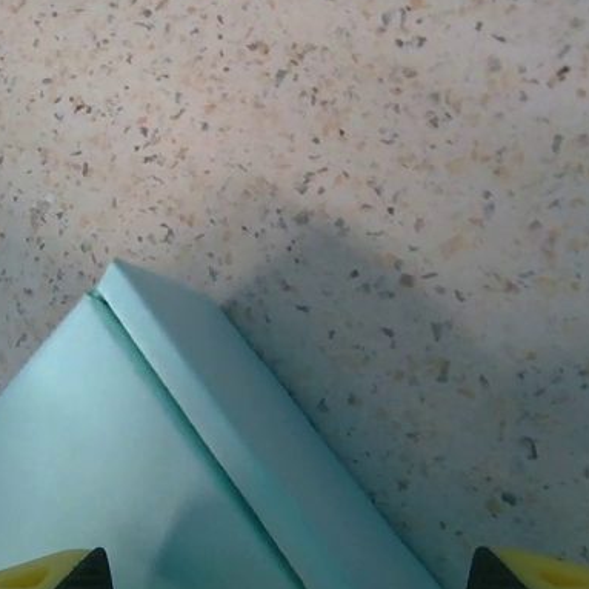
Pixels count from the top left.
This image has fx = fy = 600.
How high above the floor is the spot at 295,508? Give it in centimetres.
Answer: 4.0 cm
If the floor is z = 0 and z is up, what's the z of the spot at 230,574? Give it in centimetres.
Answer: 4.1 cm
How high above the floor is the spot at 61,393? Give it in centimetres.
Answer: 4.5 cm
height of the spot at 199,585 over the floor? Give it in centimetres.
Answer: 4.1 cm
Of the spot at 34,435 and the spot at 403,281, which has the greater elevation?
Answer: the spot at 34,435
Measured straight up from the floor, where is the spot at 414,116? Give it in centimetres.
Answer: 0.0 cm
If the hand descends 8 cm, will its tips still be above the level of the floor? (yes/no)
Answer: no
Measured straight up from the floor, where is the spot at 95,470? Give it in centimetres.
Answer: 4.4 cm
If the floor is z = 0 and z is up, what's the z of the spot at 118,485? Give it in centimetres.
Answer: 4.3 cm
